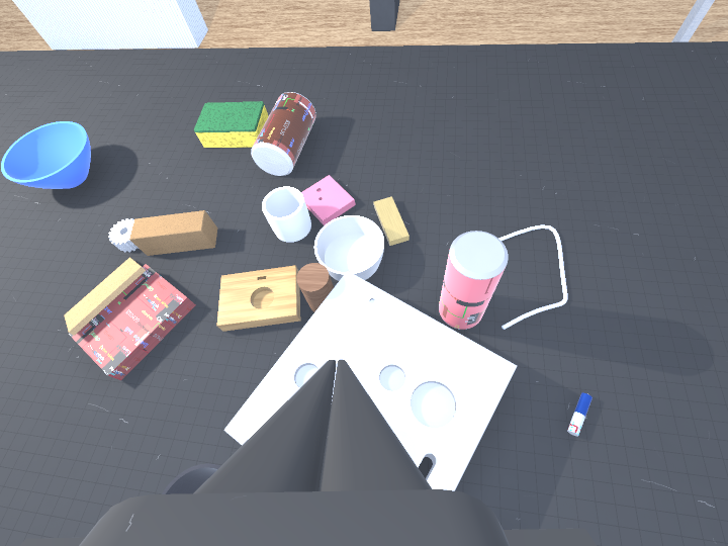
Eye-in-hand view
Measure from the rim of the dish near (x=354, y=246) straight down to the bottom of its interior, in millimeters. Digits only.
29
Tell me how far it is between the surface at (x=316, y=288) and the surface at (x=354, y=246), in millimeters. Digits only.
113
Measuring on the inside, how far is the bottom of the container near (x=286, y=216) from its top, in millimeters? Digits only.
51
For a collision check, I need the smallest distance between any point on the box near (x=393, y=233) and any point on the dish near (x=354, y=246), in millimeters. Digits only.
13
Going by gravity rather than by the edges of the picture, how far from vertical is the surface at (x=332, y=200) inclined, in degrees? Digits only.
90
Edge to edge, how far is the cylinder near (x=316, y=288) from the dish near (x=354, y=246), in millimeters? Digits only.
8
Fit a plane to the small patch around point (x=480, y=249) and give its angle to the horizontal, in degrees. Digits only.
0
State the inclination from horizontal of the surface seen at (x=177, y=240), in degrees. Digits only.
90
